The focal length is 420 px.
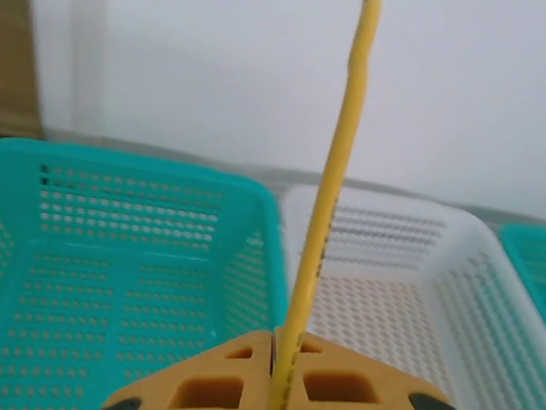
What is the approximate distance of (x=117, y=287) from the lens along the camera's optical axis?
1.315ft

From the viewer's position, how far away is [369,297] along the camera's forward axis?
494mm

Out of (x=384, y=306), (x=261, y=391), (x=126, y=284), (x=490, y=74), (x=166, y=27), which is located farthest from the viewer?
(x=384, y=306)

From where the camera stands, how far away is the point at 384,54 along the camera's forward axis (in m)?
0.409

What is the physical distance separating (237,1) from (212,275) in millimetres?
268

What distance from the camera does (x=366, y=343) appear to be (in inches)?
17.82

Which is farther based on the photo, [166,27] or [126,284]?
[126,284]

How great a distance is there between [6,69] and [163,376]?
1.438ft

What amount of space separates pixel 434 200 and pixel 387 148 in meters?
0.138

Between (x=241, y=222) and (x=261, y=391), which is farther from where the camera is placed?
(x=241, y=222)

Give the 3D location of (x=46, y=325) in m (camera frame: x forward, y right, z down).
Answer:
(0.357, -0.197, 0.104)

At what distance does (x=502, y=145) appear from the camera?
51.2 cm

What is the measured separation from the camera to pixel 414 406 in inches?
2.40

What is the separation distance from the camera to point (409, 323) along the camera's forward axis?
0.489 metres

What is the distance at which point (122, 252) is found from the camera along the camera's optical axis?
424 millimetres

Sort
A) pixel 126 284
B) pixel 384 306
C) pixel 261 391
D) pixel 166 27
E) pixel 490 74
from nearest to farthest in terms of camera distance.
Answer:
pixel 261 391 → pixel 166 27 → pixel 126 284 → pixel 490 74 → pixel 384 306

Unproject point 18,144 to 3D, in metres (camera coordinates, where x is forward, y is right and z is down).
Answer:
(0.344, -0.215, -0.051)

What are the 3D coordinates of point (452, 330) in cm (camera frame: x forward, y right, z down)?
(48.5, 20.9, 14.5)

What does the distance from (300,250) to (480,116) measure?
274 mm

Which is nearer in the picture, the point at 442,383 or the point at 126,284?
the point at 126,284

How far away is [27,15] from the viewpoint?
0.360 metres

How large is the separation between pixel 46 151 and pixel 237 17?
0.681 feet

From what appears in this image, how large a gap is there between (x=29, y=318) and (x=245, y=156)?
0.285 metres
